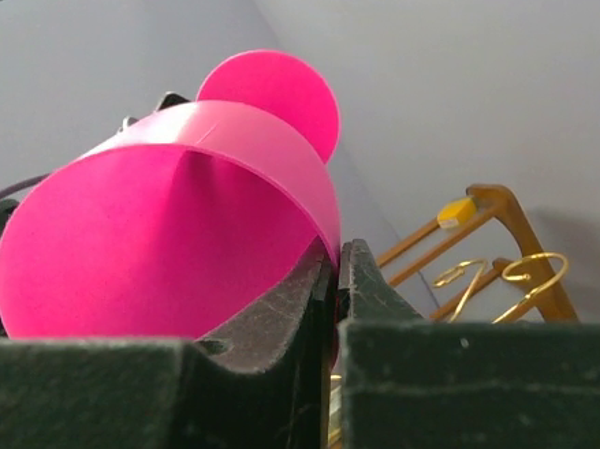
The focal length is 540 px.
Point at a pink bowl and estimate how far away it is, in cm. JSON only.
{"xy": [156, 235], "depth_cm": 17.9}
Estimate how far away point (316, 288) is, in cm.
10.3
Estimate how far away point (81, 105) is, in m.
0.808
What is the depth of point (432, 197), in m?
0.941
